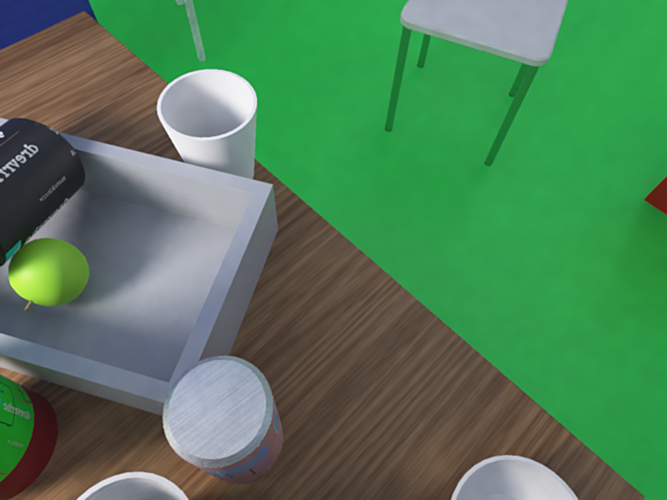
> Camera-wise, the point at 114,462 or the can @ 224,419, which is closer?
can @ 224,419
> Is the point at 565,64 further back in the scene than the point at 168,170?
Yes.
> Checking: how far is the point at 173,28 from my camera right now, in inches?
81.1
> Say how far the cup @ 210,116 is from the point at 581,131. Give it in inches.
68.5
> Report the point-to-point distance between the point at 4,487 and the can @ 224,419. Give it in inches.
7.7
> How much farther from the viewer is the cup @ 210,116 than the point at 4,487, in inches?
6.0
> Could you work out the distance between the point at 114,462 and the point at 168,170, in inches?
9.7
